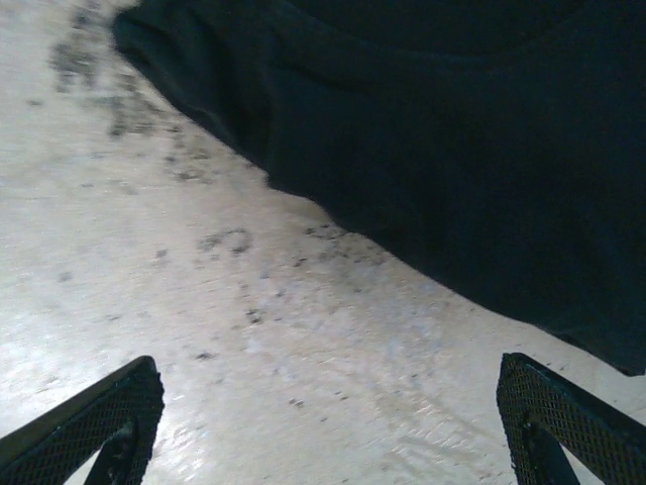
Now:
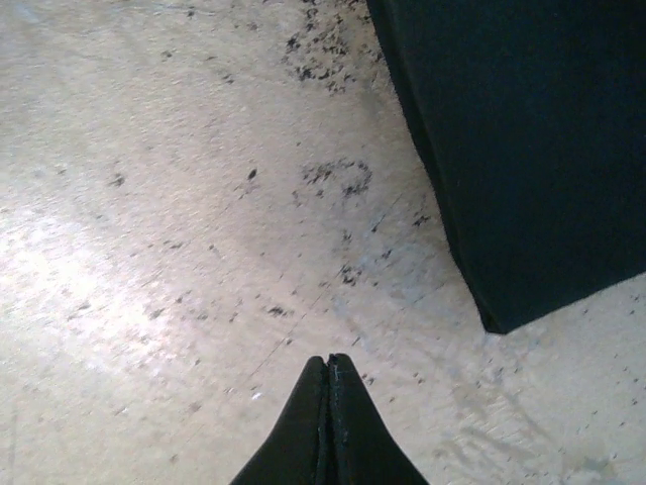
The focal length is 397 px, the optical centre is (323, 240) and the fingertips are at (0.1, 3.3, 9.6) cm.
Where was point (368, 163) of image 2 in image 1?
[246, 227]
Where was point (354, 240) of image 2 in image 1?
[251, 288]
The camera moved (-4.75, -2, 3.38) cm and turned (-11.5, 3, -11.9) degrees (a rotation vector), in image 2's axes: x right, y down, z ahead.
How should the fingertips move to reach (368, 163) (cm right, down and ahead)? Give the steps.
In image 1: (246, 227)
Lens distortion: small
Corrected for the turn = (246, 227) rotated by (11.5, -3, 11.9) degrees = (235, 127)
Parallax in x = 235 - 368 = -133 px
Pixels from centre = 235 - 323 = -88 px
Depth = (focal length · move right - pixels from centre · move ahead) / parallax = (397 · (-4.75) - (-88) · 3.38) / (-133) = (-1885.75 - (-297.44)) / (-133) = -1588.31 / (-133) = 11.9 cm
Right of the camera = (x - centre x) · depth / focal length = (368 - 323) · 11.9 / 397 = 1.3 cm
Down from the camera = (y - centre y) · depth / focal length = (163 - 240) · 11.9 / 397 = -2.3 cm
From the fingertips = (right, down, depth) - fingertips = (1.3, -2.3, 11.9) - (0.1, 3.3, 9.6) = (1.2, -5.6, 2.3) cm
Would the fingertips close on that exact spot? no
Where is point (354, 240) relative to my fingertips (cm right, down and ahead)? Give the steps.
In image 1: (251, 288)
Lens distortion: small
Corrected for the turn = (251, 288) rotated by (11.5, -3, 11.9) degrees = (229, 190)
Parallax in x = 229 - 354 = -125 px
Pixels from centre = 229 - 323 = -94 px
Depth = (focal length · move right - pixels from centre · move ahead) / parallax = (397 · (-4.75) - (-94) · 3.38) / (-125) = (-1885.75 - (-317.72)) / (-125) = -1568.03 / (-125) = 12.5 cm
Right of the camera = (x - centre x) · depth / focal length = (354 - 323) · 12.5 / 397 = 1.0 cm
Down from the camera = (y - centre y) · depth / focal length = (240 - 240) · 12.5 / 397 = 0.0 cm
From the fingertips = (right, down, depth) - fingertips = (1.0, 0.0, 12.5) - (0.1, 3.3, 9.6) = (0.9, -3.3, 2.9) cm
Would the fingertips close on that exact spot? no
